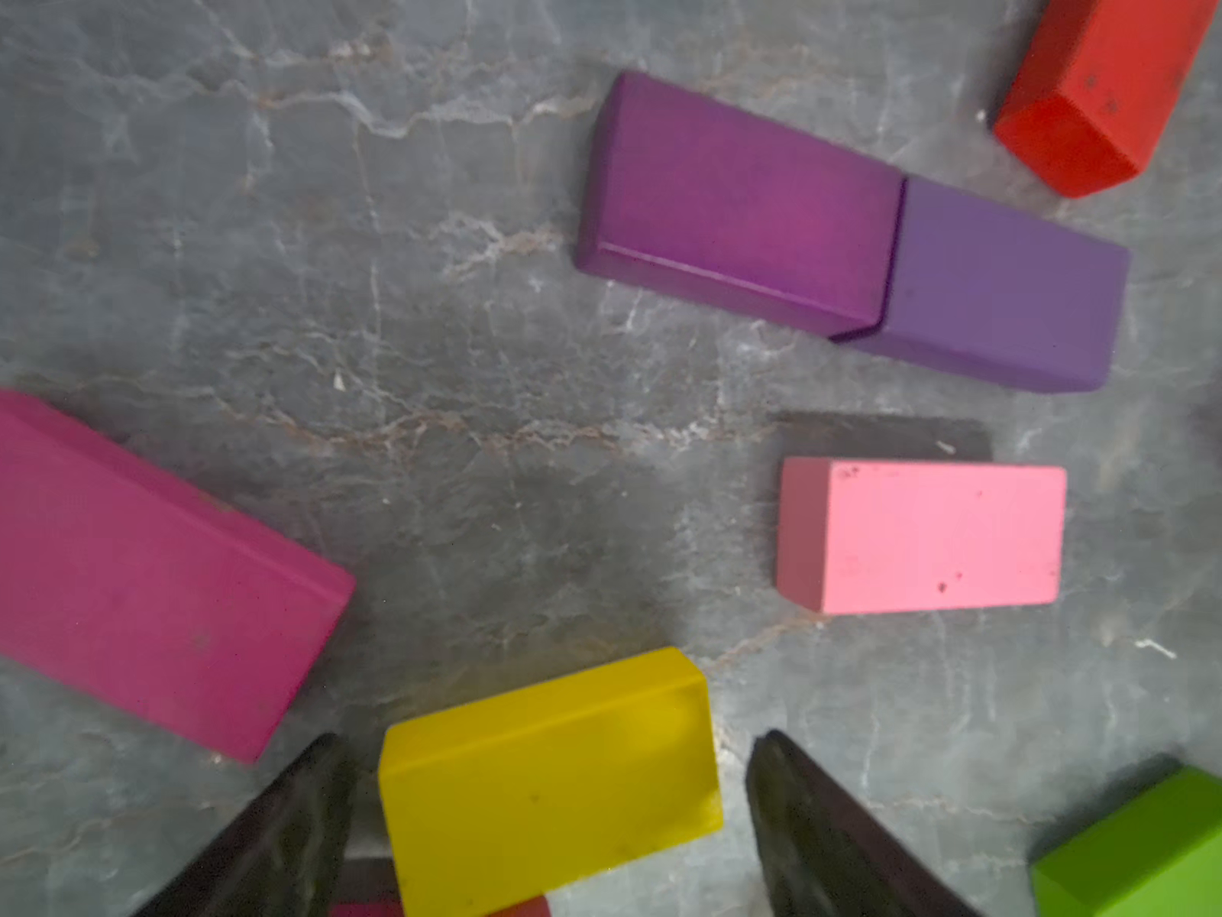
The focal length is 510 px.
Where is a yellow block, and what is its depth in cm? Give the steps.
Pixel: (549, 781)
Edge pixels: (389, 834), (713, 743)
Size in the image = sqrt((713 - 389)^2 + (834 - 743)^2) = 337 px
Actual size ≈ 5.9 cm
Distance = focal length * actual size / size in the image = 510 * 5.9 / 337 = 8.9 cm
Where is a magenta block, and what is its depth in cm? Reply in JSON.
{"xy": [25, 536], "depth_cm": 7.2}
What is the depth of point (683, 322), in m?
0.106
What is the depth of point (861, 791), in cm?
12.3
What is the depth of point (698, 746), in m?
0.097
